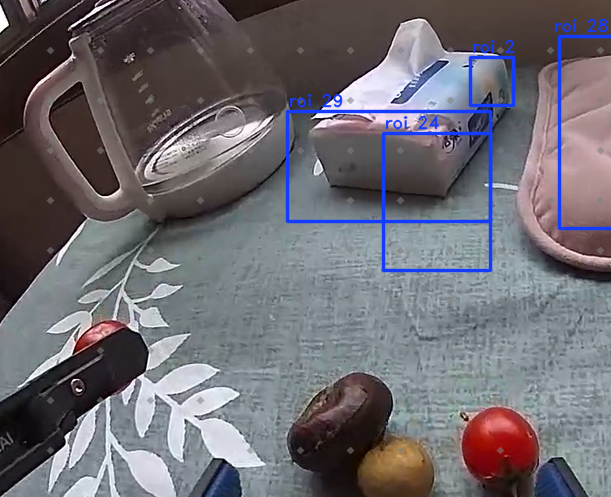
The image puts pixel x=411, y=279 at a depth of 23.7 cm.
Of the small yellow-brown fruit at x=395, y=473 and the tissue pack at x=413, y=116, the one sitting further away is the tissue pack.
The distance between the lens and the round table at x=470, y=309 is 20.9 cm.
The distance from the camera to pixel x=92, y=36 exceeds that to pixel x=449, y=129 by 4.3 cm.
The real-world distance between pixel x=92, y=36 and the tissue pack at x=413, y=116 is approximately 23.8 cm.
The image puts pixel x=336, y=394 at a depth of 17.0 cm.
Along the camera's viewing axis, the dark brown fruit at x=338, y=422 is 16.3 cm out.
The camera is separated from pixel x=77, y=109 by 63.6 cm.
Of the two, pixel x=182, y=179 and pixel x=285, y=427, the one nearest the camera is pixel x=285, y=427.
